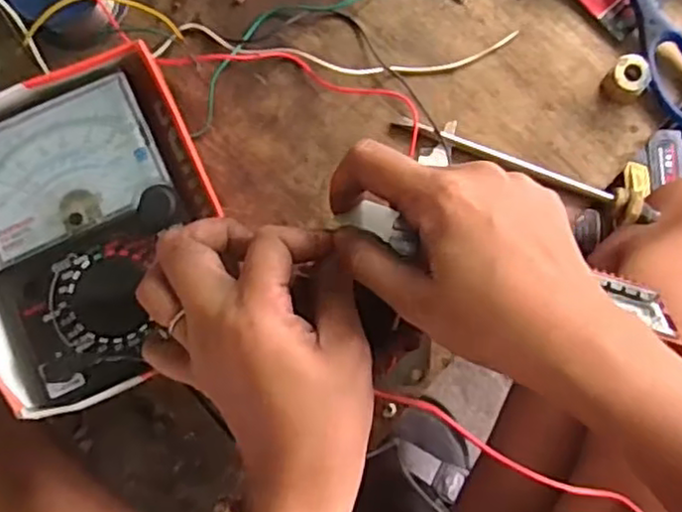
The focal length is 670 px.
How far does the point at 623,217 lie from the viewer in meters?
0.362

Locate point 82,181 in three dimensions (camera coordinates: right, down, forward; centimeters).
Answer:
(-13.2, -4.0, 35.9)

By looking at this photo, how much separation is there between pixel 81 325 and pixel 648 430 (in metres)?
0.266

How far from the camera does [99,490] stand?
0.469 meters

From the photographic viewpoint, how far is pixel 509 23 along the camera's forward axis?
38.9 cm

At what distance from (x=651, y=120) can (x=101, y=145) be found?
1.003ft

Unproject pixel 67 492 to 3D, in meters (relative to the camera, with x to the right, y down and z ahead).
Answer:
(-0.171, 0.148, 0.451)

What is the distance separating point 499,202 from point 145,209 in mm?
183

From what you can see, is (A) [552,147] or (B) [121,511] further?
(B) [121,511]

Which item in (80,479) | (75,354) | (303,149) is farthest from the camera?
(80,479)

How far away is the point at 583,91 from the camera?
37.9 centimetres

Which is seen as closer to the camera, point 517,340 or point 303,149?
point 517,340

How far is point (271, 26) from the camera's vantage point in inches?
15.49

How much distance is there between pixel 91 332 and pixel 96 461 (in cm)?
39.4

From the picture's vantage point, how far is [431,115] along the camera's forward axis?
14.99 inches

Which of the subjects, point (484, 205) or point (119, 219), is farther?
point (119, 219)

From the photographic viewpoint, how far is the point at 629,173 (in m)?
0.543

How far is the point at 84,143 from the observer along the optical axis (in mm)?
362

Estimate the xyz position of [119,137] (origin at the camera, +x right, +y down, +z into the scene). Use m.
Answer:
(-0.115, -0.063, 0.360)

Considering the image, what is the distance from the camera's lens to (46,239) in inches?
14.08

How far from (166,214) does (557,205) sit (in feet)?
0.635

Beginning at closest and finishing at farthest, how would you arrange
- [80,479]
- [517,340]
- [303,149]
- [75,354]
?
1. [517,340]
2. [75,354]
3. [303,149]
4. [80,479]

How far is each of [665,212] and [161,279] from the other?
0.296 m
